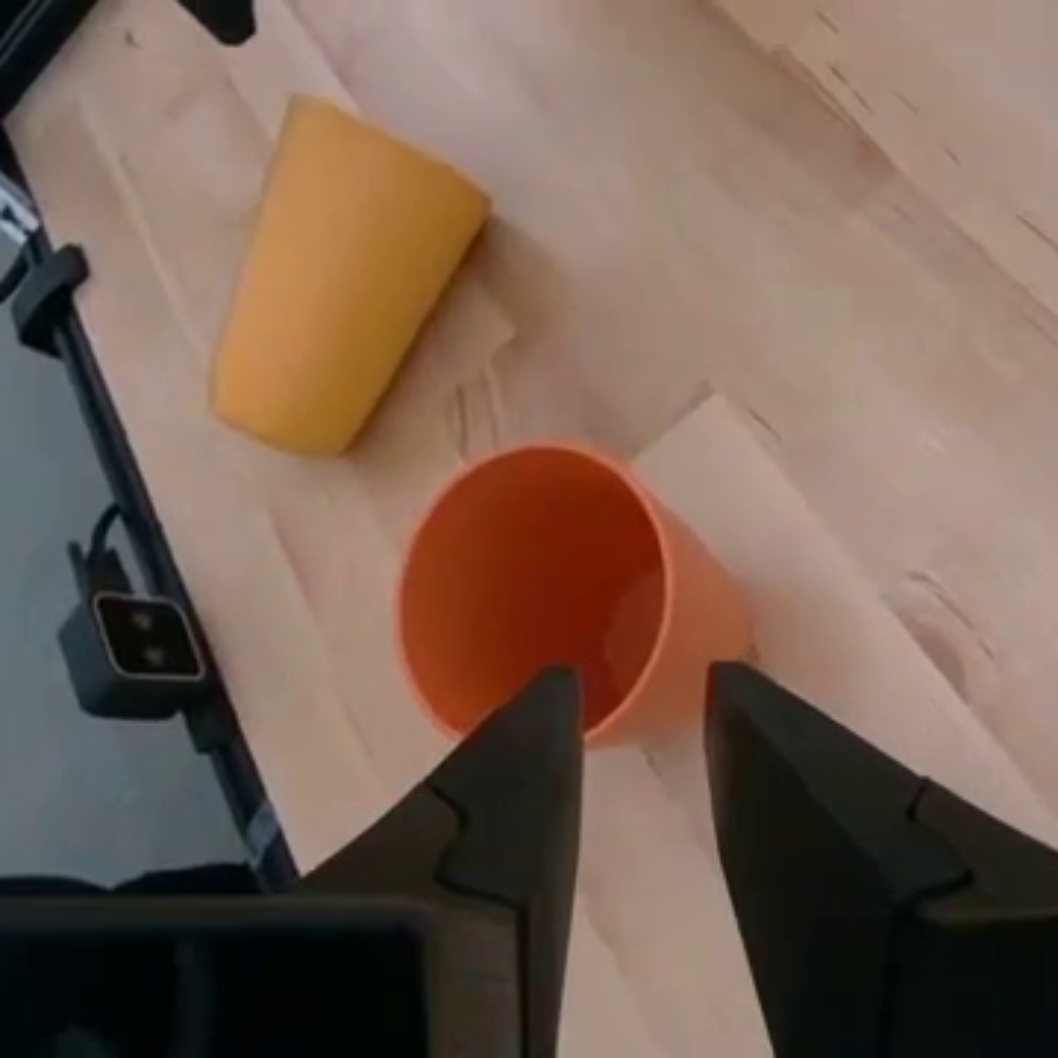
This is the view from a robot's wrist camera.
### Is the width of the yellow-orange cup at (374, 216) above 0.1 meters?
no

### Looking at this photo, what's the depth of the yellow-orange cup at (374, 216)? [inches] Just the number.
13.6

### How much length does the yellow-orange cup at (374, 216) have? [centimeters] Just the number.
12.4

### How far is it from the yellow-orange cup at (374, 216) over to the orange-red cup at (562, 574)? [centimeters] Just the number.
15.4

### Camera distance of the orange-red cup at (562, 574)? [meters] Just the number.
0.296

